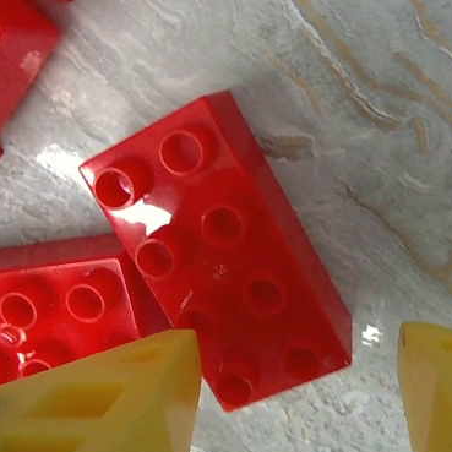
**Question:** where's the small red lego at pixel (189, 194) from the tool tip, lateral vertical and depth
(A) right: 2.2cm, up: 2.6cm, forward: 1.6cm
(B) left: 2.2cm, down: 2.6cm, forward: 1.6cm
(C) right: 2.2cm, down: 2.6cm, forward: 1.6cm
(D) left: 2.2cm, up: 2.6cm, forward: 1.6cm
**Answer:** D

